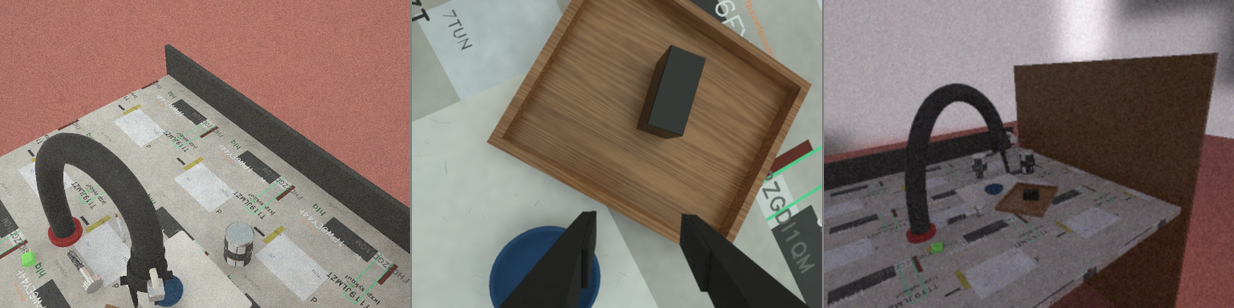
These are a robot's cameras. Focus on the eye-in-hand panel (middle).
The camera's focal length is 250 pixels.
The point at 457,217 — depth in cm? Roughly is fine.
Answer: About 20 cm.
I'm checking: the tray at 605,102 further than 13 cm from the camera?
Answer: Yes.
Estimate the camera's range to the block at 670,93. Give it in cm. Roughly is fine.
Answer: About 19 cm.
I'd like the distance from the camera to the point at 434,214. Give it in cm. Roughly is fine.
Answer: About 20 cm.
